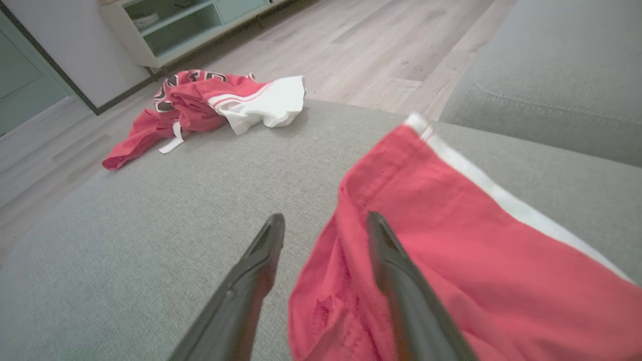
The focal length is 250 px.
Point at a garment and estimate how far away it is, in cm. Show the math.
Location: (203, 99)
Endpoints: (189, 70), (205, 131)
Size in pixels = √((205 - 189)² + (131 - 70)²) = 63 px
Actual size ≈ 8.5 cm
Distance from the camera = focal length · actual size / size in pixels = 250 · 8.5 / 63 = 33.7 cm
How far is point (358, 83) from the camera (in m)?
1.120
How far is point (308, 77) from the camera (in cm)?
127.1
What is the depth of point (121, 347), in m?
0.184
